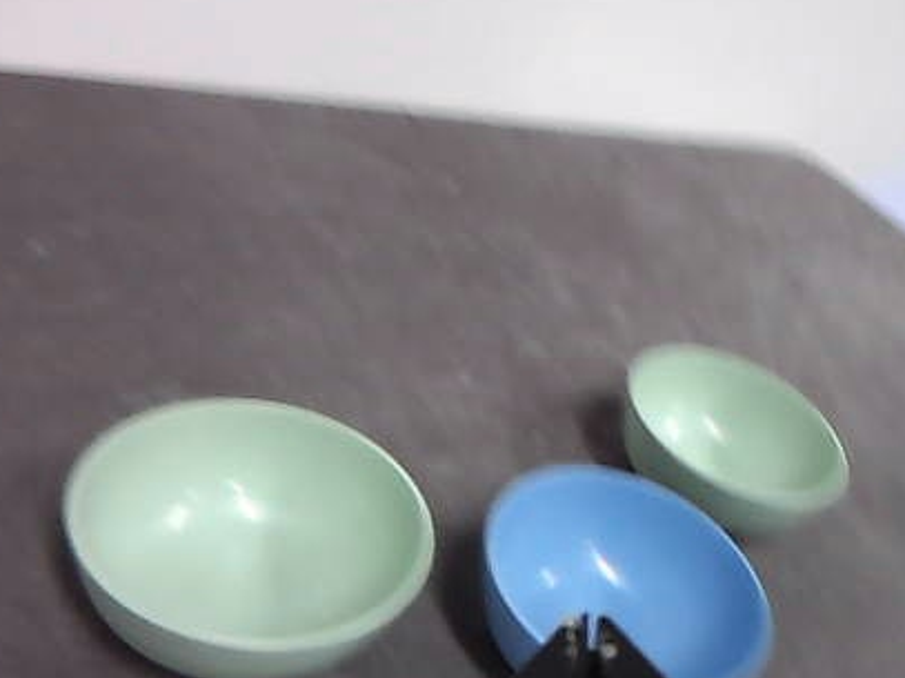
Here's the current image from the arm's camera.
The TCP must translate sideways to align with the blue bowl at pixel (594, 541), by 0.3 centimetres right.
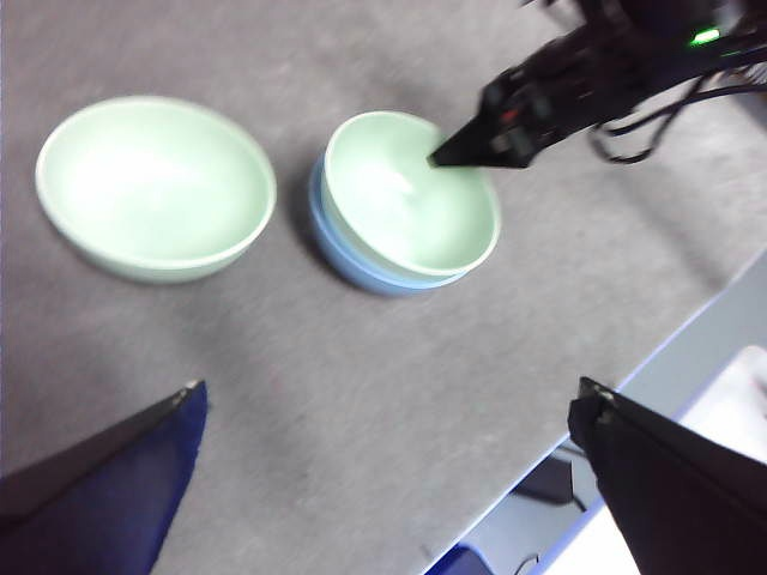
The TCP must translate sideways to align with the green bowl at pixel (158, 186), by 17.0 centimetres left.
